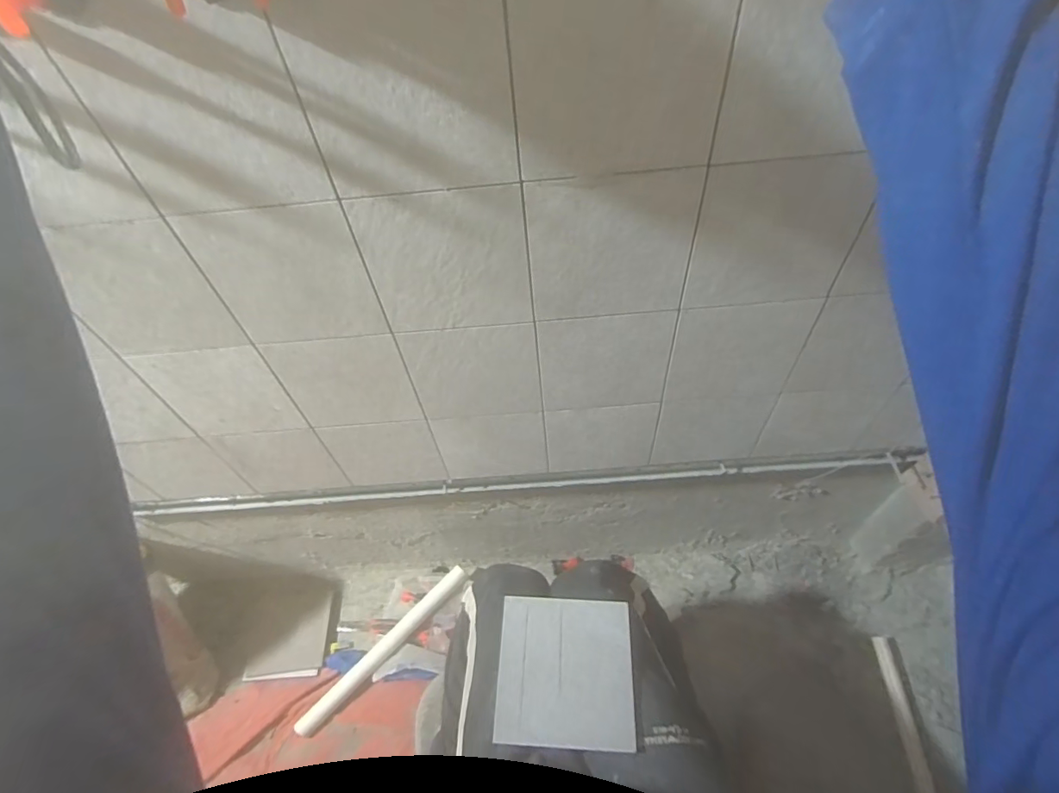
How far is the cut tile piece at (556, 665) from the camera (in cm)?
54.9
